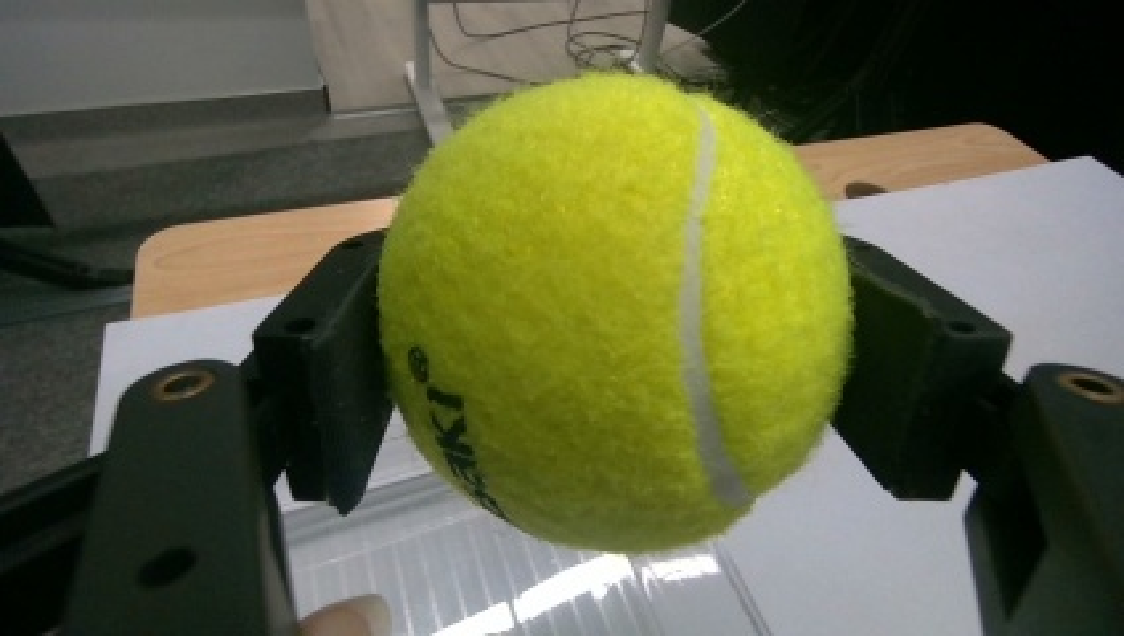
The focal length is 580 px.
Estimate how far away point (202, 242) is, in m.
0.371
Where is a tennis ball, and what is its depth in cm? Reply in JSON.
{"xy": [613, 287], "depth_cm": 5.0}
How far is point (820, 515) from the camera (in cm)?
26.7
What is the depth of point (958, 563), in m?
0.261
